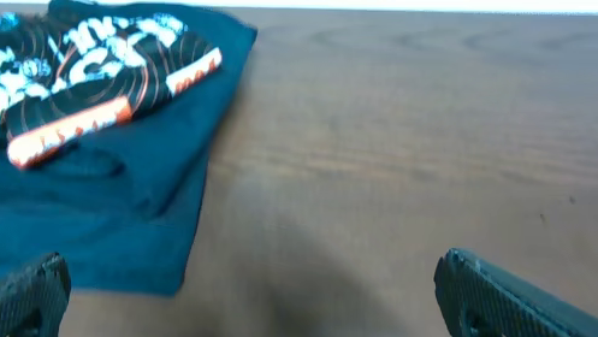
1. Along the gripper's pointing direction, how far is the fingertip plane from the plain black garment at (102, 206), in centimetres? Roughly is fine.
Roughly 15 cm ahead of the tips.
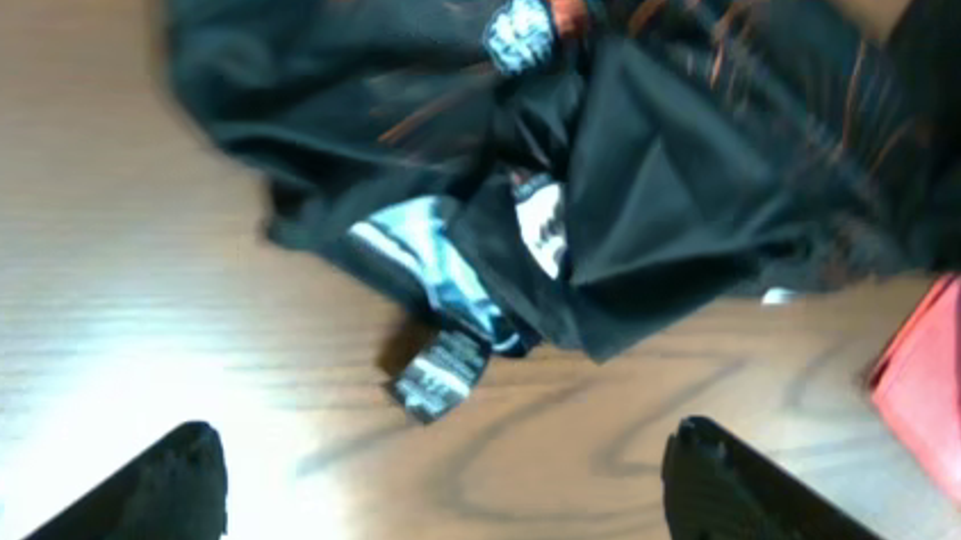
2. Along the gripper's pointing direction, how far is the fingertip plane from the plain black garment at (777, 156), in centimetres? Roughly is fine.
Roughly 29 cm ahead of the tips.
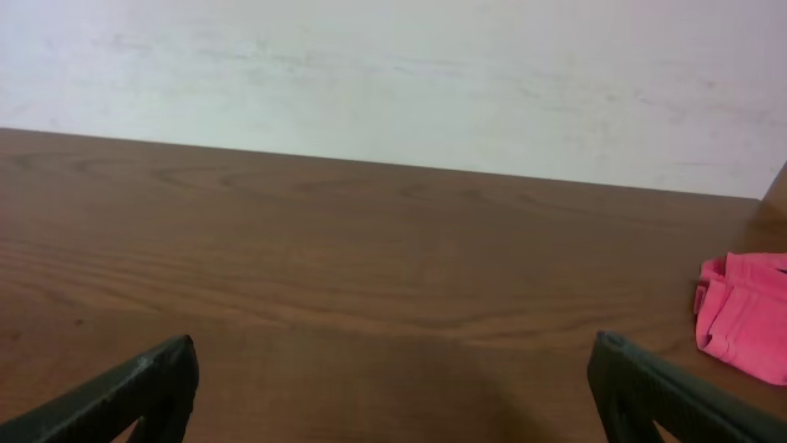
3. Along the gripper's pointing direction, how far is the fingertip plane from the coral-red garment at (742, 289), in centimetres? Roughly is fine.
Roughly 23 cm ahead of the tips.
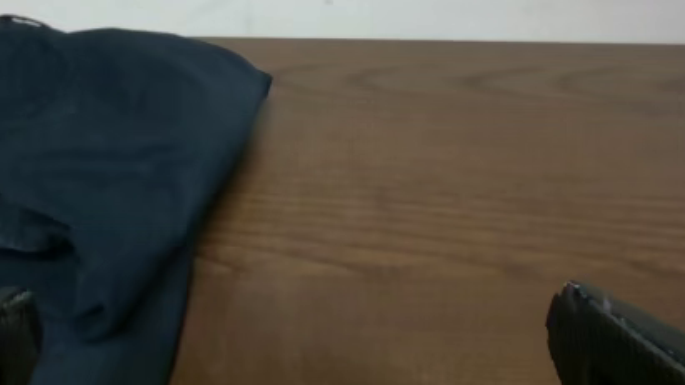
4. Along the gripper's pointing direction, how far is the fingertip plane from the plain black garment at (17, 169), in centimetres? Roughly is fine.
Roughly 15 cm ahead of the tips.
